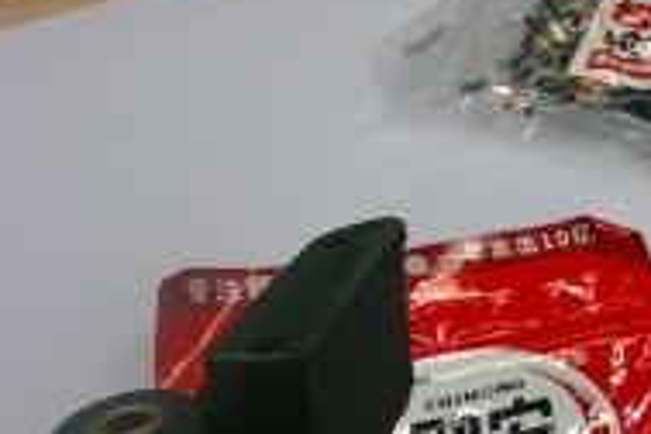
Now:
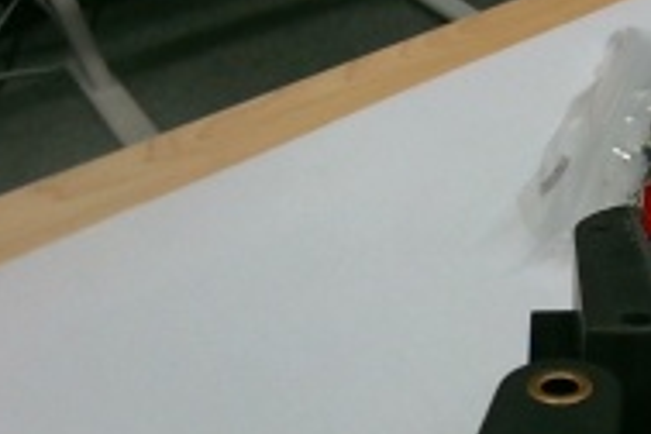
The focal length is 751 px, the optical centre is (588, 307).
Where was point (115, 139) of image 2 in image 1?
hidden
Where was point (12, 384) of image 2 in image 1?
out of view
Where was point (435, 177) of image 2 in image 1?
[299, 36]
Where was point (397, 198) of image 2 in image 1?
[252, 53]
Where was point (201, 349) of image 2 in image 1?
out of view
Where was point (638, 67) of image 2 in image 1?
out of view
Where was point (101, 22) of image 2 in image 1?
out of view
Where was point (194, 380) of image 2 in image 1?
out of view
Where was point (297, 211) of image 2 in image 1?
[138, 59]
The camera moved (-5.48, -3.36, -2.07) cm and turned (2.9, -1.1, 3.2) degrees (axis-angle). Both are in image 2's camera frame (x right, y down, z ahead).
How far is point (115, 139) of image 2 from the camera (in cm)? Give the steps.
In image 1: hidden, so can't triangulate
Depth by eye ≈ 142.4 cm
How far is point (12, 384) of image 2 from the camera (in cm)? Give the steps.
In image 1: out of view, so can't triangulate
Depth by eye ≈ 26.9 cm
